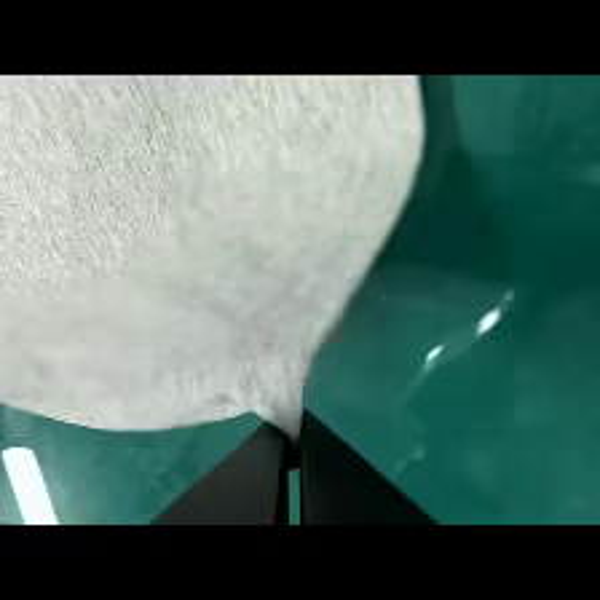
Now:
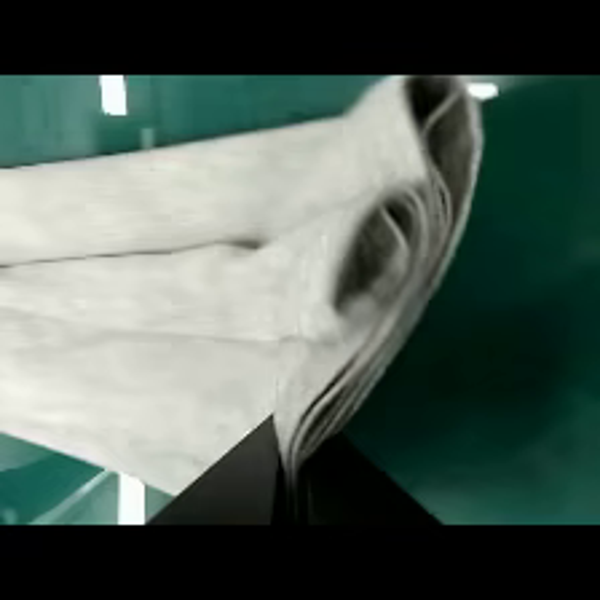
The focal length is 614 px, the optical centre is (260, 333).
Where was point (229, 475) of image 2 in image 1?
on the gripper
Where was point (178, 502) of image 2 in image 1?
on the gripper
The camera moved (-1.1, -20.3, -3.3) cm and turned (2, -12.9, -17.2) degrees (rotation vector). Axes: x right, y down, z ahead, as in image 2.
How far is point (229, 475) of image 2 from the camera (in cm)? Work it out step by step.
Same point in image 1: it moves with the camera, so can't triangulate
Estimated depth ≈ 12.3 cm
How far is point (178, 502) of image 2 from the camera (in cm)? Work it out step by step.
Same point in image 1: it moves with the camera, so can't triangulate
Estimated depth ≈ 11.3 cm
